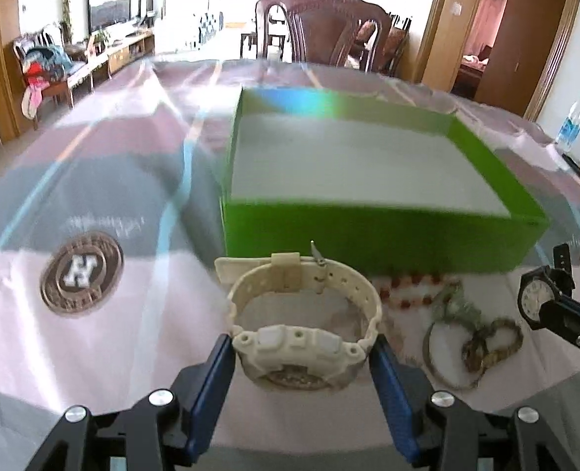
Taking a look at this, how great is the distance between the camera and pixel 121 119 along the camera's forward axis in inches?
15.59

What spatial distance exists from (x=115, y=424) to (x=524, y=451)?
0.104 metres

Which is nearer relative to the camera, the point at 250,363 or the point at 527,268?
the point at 250,363

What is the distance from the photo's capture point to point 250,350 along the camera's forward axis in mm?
98

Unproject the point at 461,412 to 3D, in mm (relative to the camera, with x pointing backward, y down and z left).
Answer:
(-59, 44, -44)

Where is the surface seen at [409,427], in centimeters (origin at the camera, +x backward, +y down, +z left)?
(-6.1, 4.8, -3.0)

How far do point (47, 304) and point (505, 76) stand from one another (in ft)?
11.585

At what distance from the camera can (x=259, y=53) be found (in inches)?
35.04

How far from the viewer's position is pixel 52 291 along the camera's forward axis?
0.187 m

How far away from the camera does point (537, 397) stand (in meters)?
0.158

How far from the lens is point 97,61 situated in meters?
2.408

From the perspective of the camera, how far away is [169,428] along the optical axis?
61 mm

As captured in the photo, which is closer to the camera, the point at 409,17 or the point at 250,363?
the point at 250,363

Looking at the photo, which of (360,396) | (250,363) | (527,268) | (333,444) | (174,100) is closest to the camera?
(250,363)

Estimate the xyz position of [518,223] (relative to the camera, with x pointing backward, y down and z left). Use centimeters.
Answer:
(-19.4, -1.4, -18.2)

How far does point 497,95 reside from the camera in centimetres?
238.0

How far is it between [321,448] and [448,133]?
15.28 inches

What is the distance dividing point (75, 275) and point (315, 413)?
0.683 ft

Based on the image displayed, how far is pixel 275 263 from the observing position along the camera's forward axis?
14.1 cm

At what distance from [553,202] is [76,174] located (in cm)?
69.9

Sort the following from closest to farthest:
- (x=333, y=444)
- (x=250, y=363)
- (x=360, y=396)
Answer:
(x=250, y=363), (x=333, y=444), (x=360, y=396)

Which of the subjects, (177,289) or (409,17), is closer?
(177,289)

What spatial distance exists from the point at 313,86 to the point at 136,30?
468.9 cm
